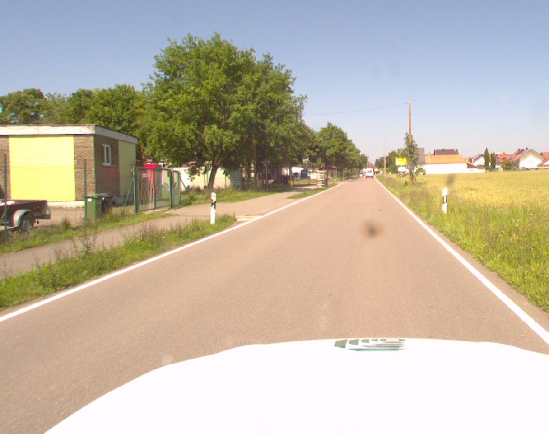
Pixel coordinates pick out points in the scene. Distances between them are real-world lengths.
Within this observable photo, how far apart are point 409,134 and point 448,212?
26275mm

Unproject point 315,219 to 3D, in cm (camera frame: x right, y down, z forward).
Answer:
(152, 9, 1511)

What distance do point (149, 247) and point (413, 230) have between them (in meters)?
6.34

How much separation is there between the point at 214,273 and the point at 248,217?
1036 cm

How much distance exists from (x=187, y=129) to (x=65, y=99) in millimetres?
41230

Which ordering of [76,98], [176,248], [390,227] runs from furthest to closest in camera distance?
[76,98]
[390,227]
[176,248]

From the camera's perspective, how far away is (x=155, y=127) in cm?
3535

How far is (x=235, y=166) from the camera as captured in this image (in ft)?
132

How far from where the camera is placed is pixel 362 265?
7199 millimetres

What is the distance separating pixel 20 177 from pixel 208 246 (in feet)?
52.4

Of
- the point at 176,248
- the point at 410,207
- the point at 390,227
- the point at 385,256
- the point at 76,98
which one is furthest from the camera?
the point at 76,98

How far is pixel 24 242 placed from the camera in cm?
1157

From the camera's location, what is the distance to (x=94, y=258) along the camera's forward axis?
26.7ft

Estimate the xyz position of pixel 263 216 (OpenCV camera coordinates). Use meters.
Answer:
(-0.26, -0.06, 17.21)

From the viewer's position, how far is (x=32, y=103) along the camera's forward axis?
67.8m

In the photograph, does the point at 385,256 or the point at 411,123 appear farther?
the point at 411,123

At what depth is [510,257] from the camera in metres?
6.25

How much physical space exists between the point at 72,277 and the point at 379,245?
18.0 ft

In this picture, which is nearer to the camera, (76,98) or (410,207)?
(410,207)

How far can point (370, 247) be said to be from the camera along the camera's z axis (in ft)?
29.8

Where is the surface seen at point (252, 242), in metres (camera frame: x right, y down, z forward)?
(-0.41, 0.56, 10.47)

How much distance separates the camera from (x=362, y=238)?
10.3m

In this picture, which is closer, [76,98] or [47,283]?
[47,283]
